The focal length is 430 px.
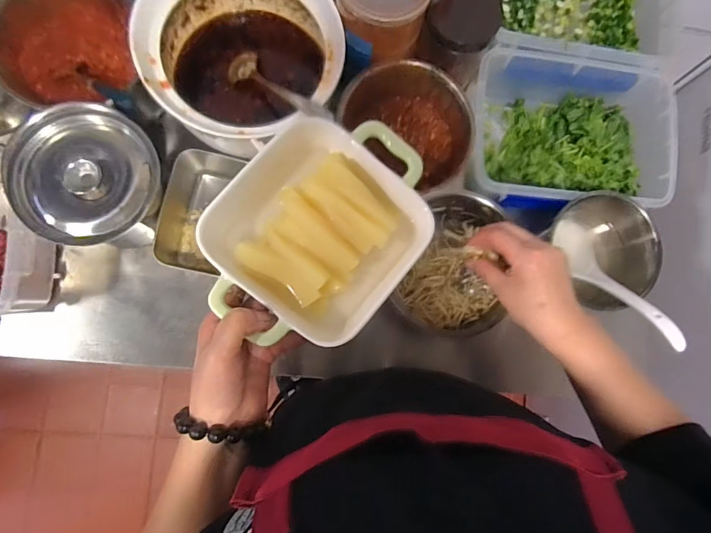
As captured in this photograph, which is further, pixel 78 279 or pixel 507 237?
pixel 78 279

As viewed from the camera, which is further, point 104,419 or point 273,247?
point 104,419

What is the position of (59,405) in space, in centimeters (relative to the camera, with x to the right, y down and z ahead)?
(-76.3, 36.9, 118.8)

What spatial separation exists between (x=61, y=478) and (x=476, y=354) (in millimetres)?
1146

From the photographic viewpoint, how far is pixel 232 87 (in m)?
0.527

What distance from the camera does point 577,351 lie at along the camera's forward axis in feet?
1.123

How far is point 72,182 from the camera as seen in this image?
0.447 metres

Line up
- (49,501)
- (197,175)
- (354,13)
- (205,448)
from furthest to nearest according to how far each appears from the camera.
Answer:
(49,501) > (197,175) > (354,13) > (205,448)

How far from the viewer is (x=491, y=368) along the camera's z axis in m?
0.673

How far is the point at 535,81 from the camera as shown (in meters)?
0.579

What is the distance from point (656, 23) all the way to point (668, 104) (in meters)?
0.176

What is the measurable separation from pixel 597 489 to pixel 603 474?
0.042 feet

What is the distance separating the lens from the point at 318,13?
0.468 meters

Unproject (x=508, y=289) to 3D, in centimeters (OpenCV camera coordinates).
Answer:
(13.6, 2.1, 36.5)

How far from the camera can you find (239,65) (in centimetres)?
52.7

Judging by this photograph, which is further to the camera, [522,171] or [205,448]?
[522,171]

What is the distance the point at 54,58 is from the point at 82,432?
3.258 ft

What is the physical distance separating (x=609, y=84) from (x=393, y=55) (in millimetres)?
291

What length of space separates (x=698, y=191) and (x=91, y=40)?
0.904 m

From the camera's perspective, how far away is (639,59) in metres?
0.523

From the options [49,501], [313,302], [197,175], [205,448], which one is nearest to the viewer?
[205,448]

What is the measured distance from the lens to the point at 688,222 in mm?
706

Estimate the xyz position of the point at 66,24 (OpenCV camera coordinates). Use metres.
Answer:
(-0.305, -0.256, 0.523)
